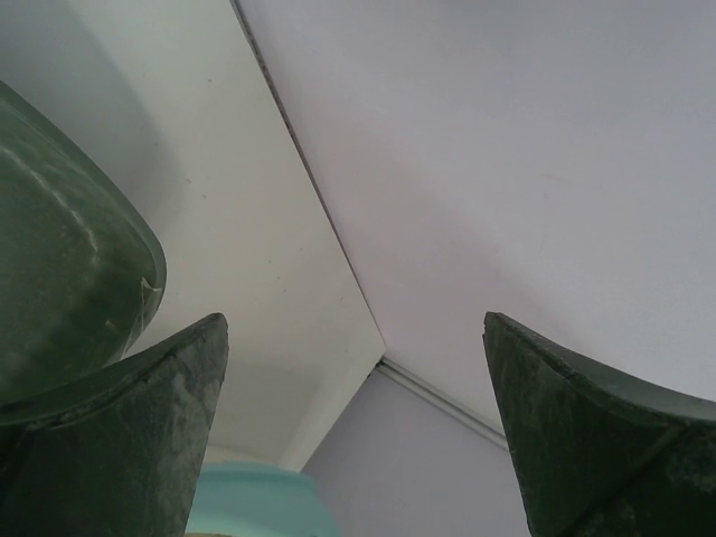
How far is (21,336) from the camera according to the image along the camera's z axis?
11.95 inches

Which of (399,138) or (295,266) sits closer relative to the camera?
(399,138)

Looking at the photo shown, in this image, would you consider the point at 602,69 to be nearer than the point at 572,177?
Yes

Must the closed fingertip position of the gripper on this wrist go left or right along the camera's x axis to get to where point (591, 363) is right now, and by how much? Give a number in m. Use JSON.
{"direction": "right", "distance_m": 0.055}

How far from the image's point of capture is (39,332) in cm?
30.8

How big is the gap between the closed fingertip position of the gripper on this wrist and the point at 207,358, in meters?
0.049

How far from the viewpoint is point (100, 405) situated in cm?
7.7

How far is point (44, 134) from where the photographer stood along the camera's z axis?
217 millimetres

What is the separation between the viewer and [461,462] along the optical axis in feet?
2.784

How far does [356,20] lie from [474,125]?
0.346 feet

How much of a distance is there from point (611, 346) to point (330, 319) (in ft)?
1.262

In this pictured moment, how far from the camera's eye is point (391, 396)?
0.951 meters

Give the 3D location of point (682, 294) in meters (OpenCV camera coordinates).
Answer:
(0.221, 0.017, 0.296)

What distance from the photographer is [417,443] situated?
0.886 m

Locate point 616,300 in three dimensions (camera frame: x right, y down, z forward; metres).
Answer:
(0.204, 0.025, 0.344)

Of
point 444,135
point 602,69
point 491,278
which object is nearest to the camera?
point 602,69

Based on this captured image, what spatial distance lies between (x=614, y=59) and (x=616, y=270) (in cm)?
16.3

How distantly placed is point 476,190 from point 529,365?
0.256 m

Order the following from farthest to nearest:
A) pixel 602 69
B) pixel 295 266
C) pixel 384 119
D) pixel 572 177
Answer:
pixel 295 266, pixel 384 119, pixel 572 177, pixel 602 69

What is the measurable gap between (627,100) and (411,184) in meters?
0.197

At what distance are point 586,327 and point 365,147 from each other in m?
0.262

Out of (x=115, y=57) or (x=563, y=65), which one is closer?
(x=563, y=65)

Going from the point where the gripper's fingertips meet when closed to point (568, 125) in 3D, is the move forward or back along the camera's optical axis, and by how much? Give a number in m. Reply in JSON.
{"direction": "forward", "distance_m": 0.102}

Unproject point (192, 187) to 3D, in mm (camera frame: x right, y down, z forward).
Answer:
(-145, -71, 375)

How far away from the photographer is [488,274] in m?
0.435

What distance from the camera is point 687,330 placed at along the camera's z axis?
1.049ft

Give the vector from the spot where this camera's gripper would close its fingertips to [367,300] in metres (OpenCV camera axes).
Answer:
(0.013, 0.034, 0.586)
